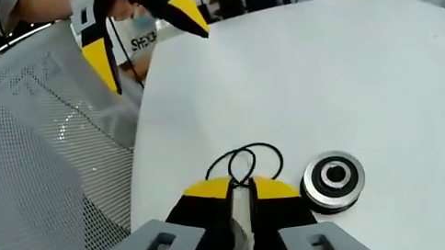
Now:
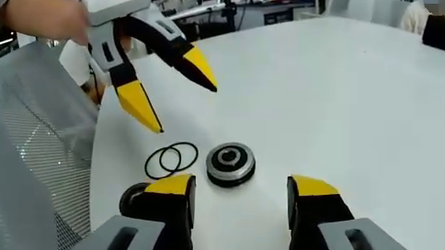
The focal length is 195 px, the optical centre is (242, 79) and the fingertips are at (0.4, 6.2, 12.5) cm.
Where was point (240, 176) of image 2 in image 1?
[346, 204]
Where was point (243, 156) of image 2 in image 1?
[353, 175]
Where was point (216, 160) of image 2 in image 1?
[318, 178]
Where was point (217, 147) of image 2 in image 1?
[320, 158]
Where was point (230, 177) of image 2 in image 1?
[334, 205]
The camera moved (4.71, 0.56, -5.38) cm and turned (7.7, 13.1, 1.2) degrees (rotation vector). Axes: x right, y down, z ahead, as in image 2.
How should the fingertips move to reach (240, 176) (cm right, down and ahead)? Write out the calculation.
Match in image 1: (346, 204)
Lens distortion: too large to triangulate
Depth by eye ≈ 14.1 cm
Right of the camera ≈ -0.1 cm
Down from the camera ≈ 7.8 cm
Offset = (right, down, depth) − fingertips = (-0.1, 7.8, 14.1) − (0.4, 6.2, 12.5) = (-0.5, 1.6, 1.6) cm
Between the fingers? no
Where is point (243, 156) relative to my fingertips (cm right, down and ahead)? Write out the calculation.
Match in image 1: (353, 175)
Lens distortion: too large to triangulate
Depth by eye ≈ 15.8 cm
Right of the camera ≈ 0.1 cm
Down from the camera ≈ 6.7 cm
Offset = (right, down, depth) − fingertips = (0.1, 6.7, 15.8) − (0.4, 6.2, 12.5) = (-0.3, 0.5, 3.3) cm
Between the fingers? no
